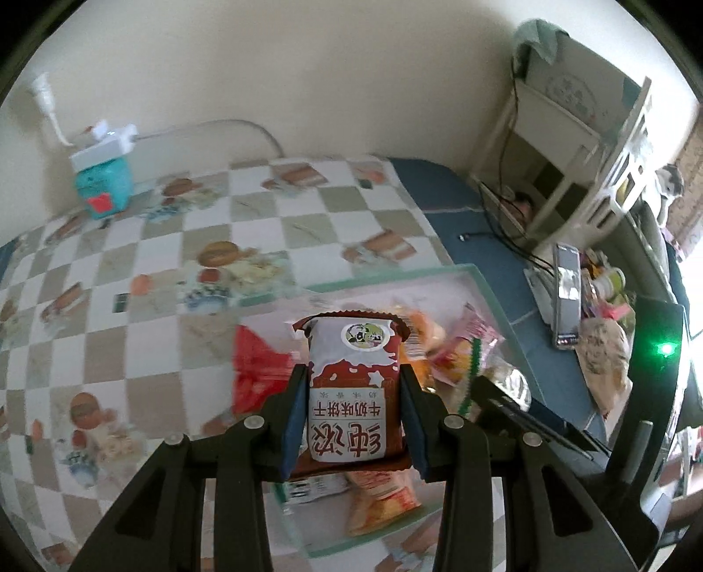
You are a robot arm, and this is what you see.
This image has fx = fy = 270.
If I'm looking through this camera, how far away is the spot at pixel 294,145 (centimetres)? 40.9 cm
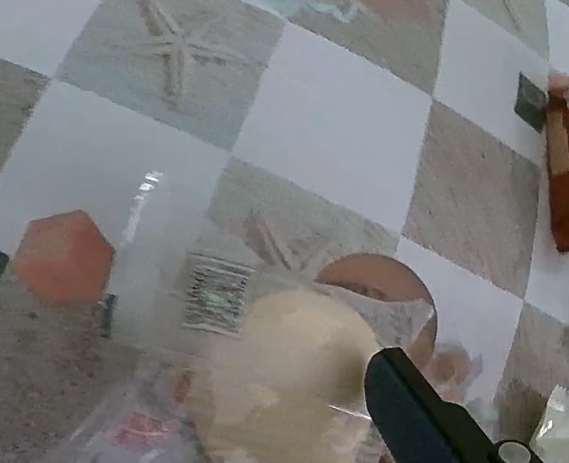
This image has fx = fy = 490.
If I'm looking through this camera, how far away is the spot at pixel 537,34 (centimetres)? 22.2 cm
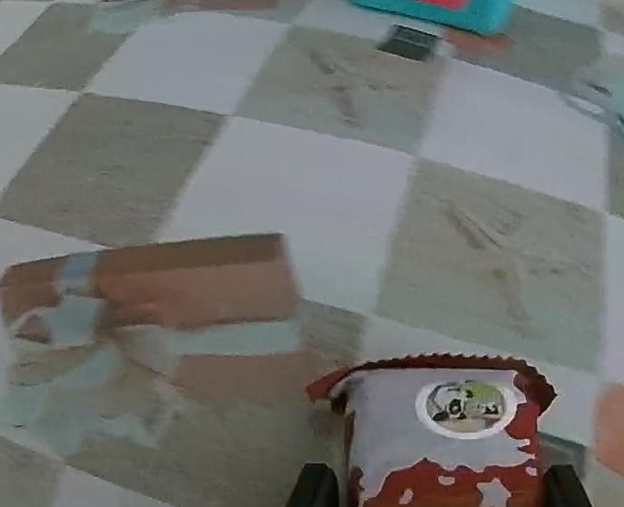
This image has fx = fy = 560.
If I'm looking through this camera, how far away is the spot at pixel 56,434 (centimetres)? 13.2 cm
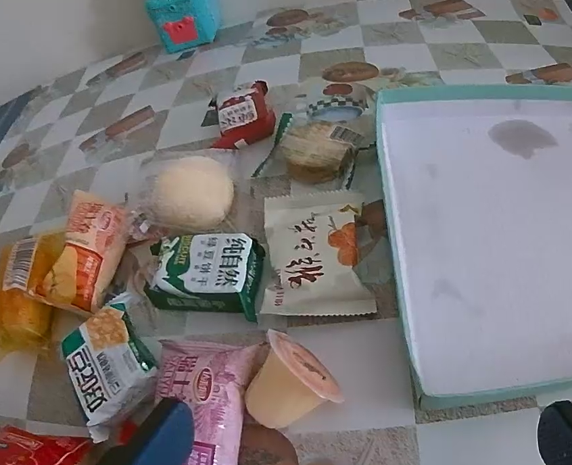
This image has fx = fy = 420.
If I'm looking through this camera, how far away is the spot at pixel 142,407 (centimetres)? 21.6 cm
